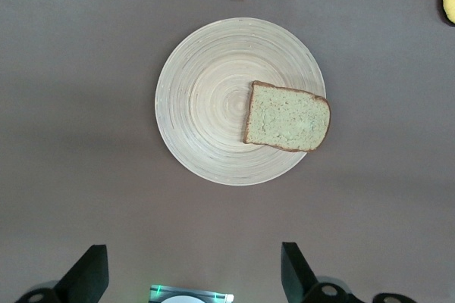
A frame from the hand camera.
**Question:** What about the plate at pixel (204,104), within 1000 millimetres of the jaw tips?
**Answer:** Yes

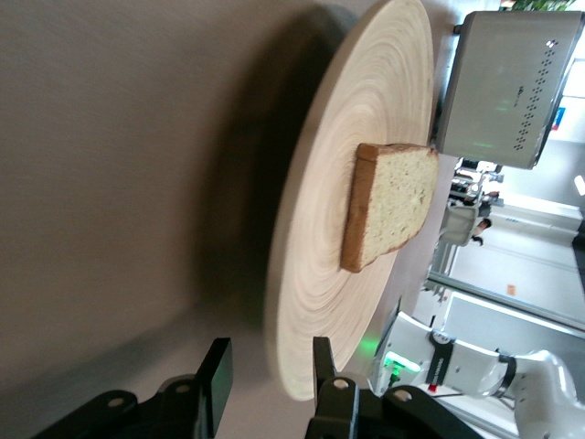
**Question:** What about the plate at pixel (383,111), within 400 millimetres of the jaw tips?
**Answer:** Yes

